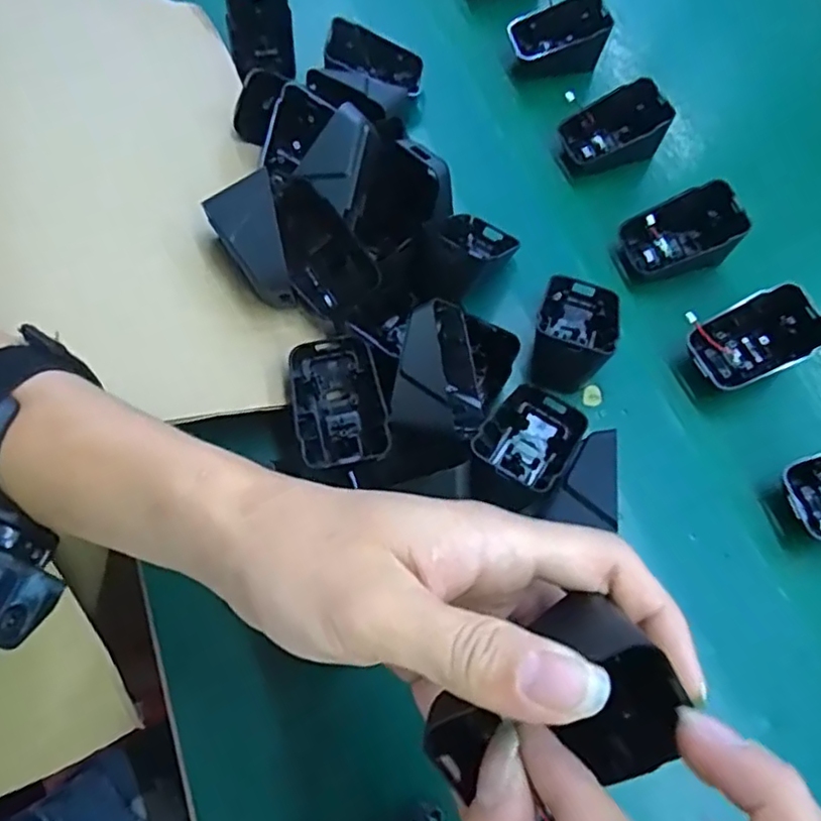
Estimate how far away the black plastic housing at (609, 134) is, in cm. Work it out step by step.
Edge pixels: (561, 163), (669, 102)
Actual size ~ 8.4 cm
Size in the image = sqrt((669 - 561)**2 + (163 - 102)**2) = 124 px
Focal length ~ 660 px
Depth = focal length * actual size / size in the image = 660 * 8.4 / 124 = 44.7 cm
